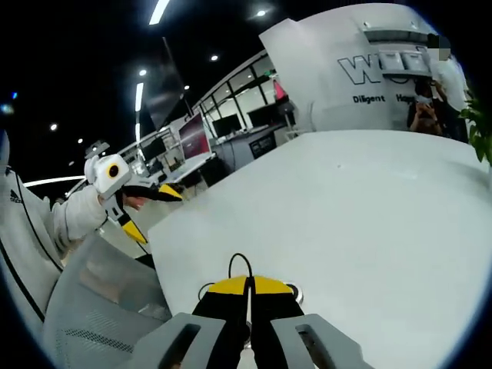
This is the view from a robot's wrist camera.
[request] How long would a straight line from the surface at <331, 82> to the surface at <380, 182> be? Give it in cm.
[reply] Roughly 220.6 centimeters in a straight line.
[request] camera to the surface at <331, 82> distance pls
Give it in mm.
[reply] It's about 1643 millimeters away.
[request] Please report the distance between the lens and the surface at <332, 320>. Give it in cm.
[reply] Maybe 13.2 centimeters.
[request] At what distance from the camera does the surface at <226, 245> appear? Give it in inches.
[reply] Estimated at 13.1 inches.
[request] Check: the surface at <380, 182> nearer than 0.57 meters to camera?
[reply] yep
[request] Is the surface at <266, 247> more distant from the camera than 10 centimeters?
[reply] yep
